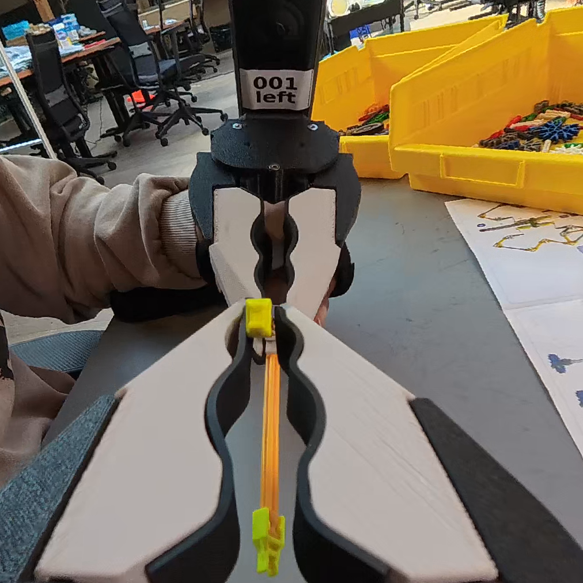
distant one of the point at (514,157), the point at (433,301) = the point at (514,157)
the point at (289,247) depth value = 23 cm
camera-to-point at (286,582) distance = 19 cm
the point at (538,581) camera distance = 6 cm
